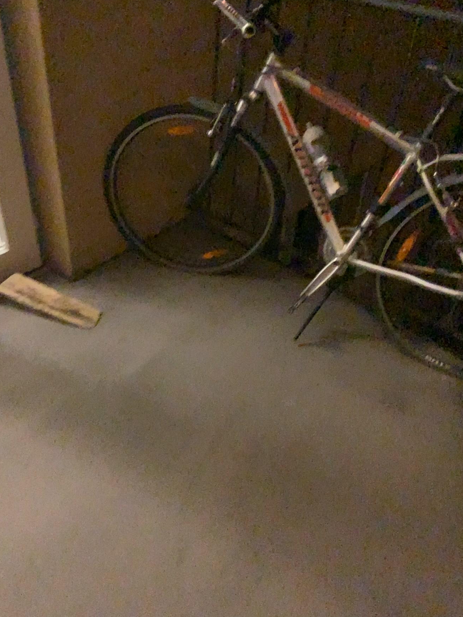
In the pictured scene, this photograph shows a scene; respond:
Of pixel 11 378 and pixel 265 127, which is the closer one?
pixel 11 378

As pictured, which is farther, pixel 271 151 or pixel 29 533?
pixel 271 151

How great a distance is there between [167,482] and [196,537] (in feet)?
0.58

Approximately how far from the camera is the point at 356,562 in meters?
1.36

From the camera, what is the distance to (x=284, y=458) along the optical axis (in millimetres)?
1595

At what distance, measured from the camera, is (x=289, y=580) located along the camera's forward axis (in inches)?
51.8

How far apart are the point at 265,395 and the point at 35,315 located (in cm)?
89

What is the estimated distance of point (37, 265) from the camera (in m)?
2.20

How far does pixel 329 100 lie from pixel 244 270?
0.82 meters

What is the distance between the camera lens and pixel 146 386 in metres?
1.78

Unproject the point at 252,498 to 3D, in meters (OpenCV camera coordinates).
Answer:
(0.06, 0.50, 1.49)

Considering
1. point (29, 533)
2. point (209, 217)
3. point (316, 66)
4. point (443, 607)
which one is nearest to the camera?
point (443, 607)

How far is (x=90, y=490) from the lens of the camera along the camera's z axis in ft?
4.85

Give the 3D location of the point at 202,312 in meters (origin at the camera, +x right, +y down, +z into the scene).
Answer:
(-0.11, 0.02, 2.10)

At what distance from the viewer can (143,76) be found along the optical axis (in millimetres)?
2096

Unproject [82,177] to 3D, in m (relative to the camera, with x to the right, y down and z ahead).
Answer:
(-0.55, -0.49, 2.09)

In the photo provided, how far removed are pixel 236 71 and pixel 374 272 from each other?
115cm

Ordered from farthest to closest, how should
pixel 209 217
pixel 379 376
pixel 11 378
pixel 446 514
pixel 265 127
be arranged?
1. pixel 209 217
2. pixel 265 127
3. pixel 379 376
4. pixel 11 378
5. pixel 446 514

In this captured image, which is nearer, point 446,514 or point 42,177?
point 446,514

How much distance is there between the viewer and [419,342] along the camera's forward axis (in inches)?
78.6

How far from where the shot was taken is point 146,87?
213 centimetres

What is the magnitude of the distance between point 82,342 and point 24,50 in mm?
955

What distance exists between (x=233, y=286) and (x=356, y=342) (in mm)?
532
